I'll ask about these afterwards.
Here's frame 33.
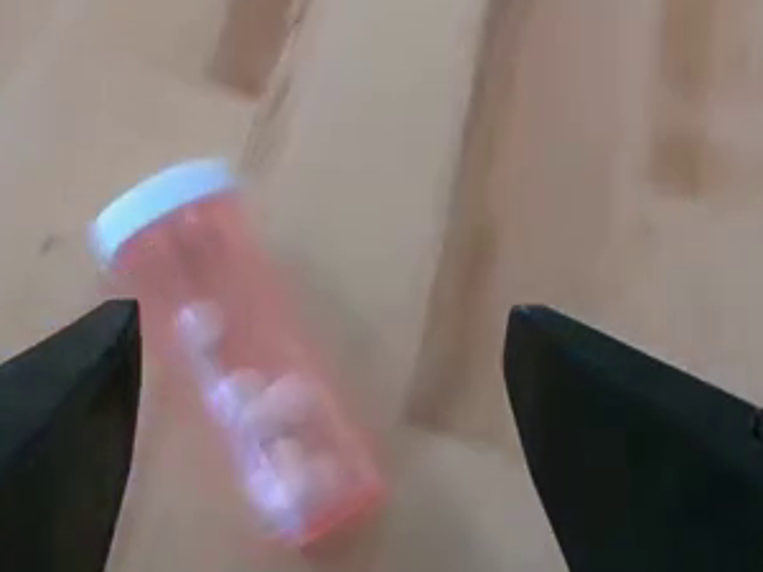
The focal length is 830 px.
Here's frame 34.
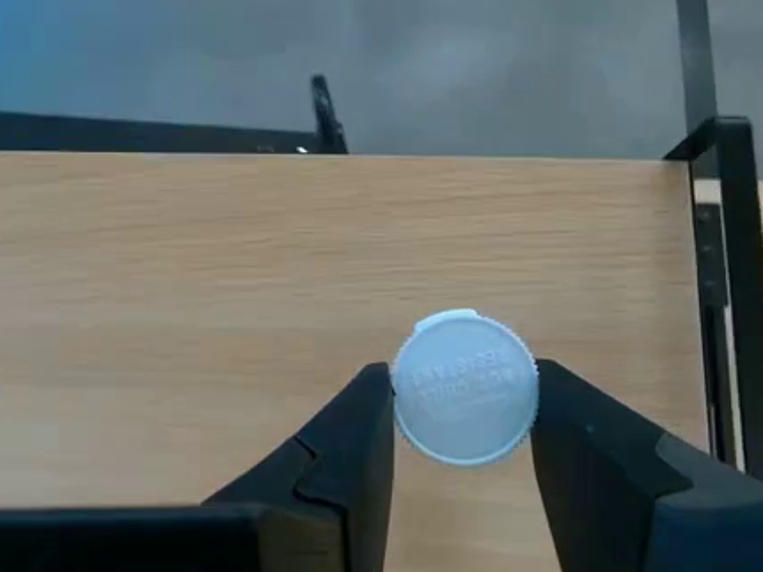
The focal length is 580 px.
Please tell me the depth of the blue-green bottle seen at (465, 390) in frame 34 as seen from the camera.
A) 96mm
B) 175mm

A

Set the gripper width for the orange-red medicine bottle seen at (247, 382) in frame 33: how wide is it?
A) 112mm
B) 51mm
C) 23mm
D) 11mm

C

